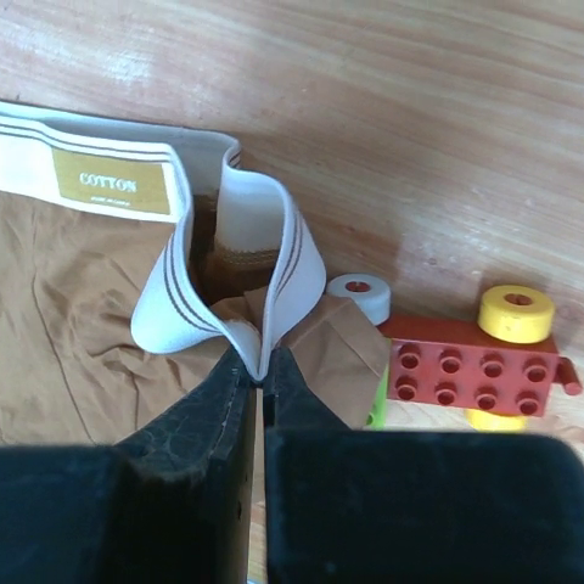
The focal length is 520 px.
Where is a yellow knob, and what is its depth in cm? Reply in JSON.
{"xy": [515, 313], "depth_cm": 19.9}
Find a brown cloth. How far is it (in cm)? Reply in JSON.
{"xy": [17, 273], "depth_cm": 26.7}
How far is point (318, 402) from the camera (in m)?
0.097
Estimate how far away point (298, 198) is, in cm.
22.3
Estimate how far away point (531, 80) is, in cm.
18.4
